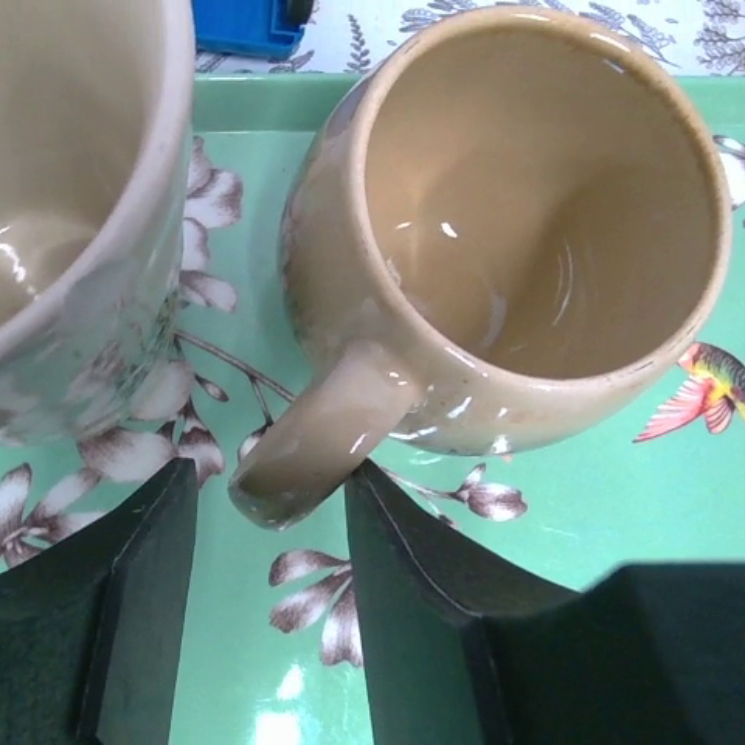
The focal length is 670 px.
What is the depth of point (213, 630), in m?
0.199
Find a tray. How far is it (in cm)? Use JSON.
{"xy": [589, 503], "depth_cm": 21.8}
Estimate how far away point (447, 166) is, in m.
0.170
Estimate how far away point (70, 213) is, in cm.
20.0
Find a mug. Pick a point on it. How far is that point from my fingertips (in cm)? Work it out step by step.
Where the fingertips would meet: pixel (274, 464), depth ≈ 14.9 cm
Mug: pixel (506, 218), depth ≈ 17.9 cm
Forward = object depth − fingertip depth = 17.9 − 14.9 = 3.0 cm
Right of the fingertips ≈ 6.2 cm
Down from the fingertips ≈ -6.2 cm
Total distance = √(forward² + right² + down²) = √(3.0² + 6.2² + (-6.2)²) = 9.3 cm
